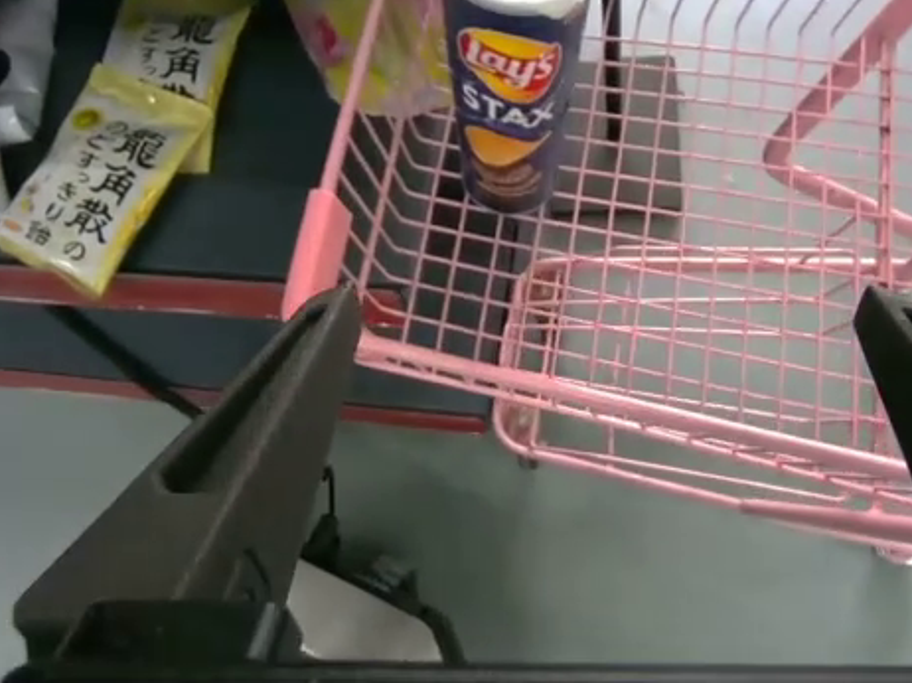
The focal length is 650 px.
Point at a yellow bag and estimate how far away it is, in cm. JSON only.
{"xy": [81, 206], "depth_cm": 55.6}
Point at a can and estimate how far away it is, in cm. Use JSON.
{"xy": [512, 10], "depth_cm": 25.2}
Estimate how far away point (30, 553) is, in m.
1.014
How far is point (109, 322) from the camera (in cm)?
98.6
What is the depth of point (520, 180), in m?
0.393
